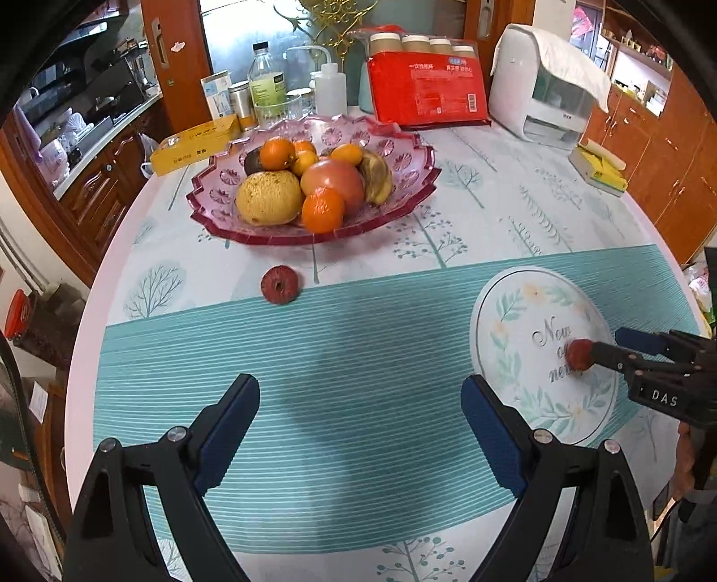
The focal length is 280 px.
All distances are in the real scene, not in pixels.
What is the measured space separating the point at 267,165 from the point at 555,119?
2.019 feet

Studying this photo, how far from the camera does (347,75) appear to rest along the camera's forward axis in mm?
481

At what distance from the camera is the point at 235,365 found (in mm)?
218

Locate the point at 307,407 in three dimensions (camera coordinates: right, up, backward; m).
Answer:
(-0.039, -0.081, -0.201)

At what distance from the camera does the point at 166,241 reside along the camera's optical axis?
30.3cm

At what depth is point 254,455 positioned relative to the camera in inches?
7.08

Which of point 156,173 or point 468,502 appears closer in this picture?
point 468,502

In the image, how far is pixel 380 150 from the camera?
32.5 cm

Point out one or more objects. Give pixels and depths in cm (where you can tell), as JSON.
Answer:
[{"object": "yellow box", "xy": [196, 143], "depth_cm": 38.8}, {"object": "pink glass bowl", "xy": [403, 179]}, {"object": "table cover", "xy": [358, 358], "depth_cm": 22.3}, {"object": "red pack", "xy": [426, 89], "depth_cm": 38.0}]

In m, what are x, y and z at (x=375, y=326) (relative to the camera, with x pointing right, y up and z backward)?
(0.016, -0.020, -0.238)

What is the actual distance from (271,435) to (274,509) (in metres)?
0.061

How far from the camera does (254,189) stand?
0.782 ft

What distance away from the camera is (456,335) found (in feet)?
0.760

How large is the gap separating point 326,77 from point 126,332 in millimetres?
532

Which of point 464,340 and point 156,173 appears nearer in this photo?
point 464,340

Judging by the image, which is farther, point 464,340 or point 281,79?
point 281,79

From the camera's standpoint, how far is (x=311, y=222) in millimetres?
228

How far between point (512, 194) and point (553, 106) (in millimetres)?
331
